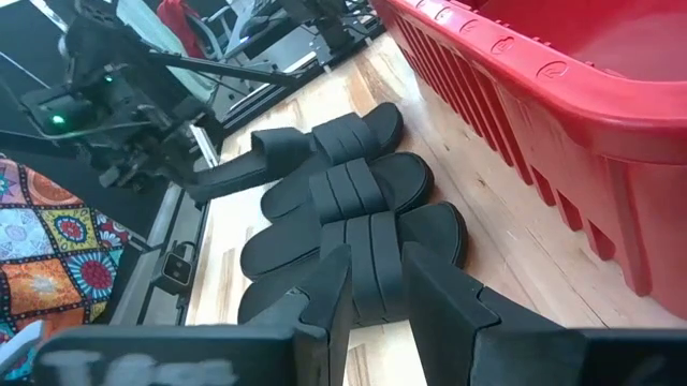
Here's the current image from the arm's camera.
(1) Given the gripper's current pointing direction, how far ahead of the fingertips is the black open-toe slide seen at column 354, row 137?
(a) 223 millimetres (b) 871 millimetres (c) 352 millimetres (d) 553 millimetres
Solution: (c) 352 millimetres
(2) Is the gripper's aim off the black open-toe slide seen at column 354, row 137 by no more than 20 millimetres?
(a) No (b) Yes
Solution: (a) No
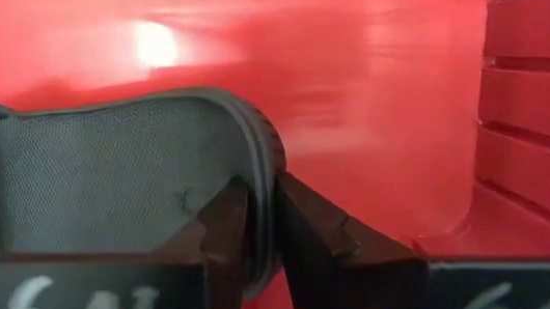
(3) Given the gripper's current pointing direction, how far ahead of the fingertips is the black open-toe slide?
(a) 48 millimetres (b) 76 millimetres
Solution: (a) 48 millimetres
(4) Is the gripper's aim off the black open-toe slide by no more than 50 millimetres?
(a) Yes (b) No
Solution: (b) No
